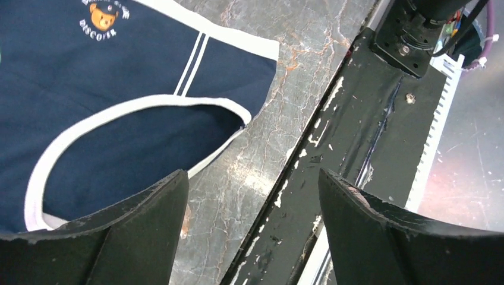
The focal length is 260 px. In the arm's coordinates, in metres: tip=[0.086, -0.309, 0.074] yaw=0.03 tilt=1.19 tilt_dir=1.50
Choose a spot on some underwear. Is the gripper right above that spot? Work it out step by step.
Underwear: pixel (135, 83)
Going straight down, the gripper lands at: (236, 188)
Offset right in the picture ≈ -0.084 m
Offset up in the picture ≈ 0.082 m
Picture right, in the arm's axes = (cos(yaw), sin(yaw)) = (cos(0.03), sin(0.03)) = (1.000, 0.030)
Picture up, in the arm's axes = (-sin(yaw), cos(yaw)) = (-0.030, 1.000)
Move = offset right * picture right + offset up * picture up = -0.084 * (1.000, 0.030) + 0.082 * (-0.030, 1.000) = (-0.086, 0.079) m
Target = tip + move = (0.086, -0.309) + (-0.086, 0.079) = (0.000, -0.230) m
Distance to move = sqrt((-0.086)^2 + 0.079^2) = 0.117 m
Lined up (within 0.02 m)? 0.117 >= 0.02, so no
